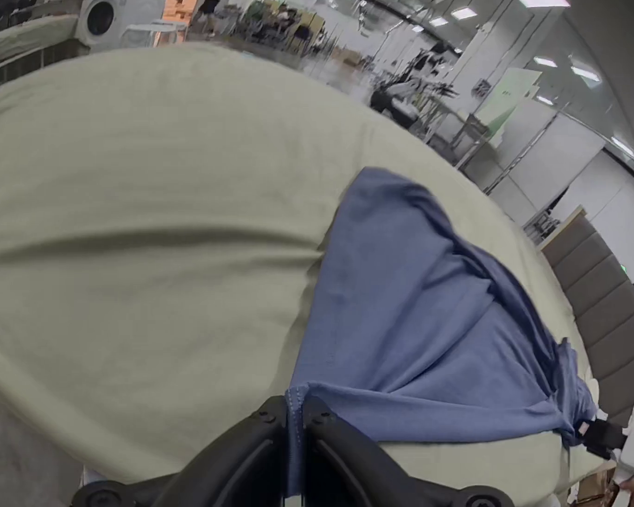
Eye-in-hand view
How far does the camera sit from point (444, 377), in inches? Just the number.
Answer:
7
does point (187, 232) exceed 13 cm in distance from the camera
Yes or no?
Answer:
yes
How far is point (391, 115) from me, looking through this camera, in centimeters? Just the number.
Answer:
349
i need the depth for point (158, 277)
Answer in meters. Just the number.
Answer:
0.14
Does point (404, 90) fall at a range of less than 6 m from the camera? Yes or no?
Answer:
yes
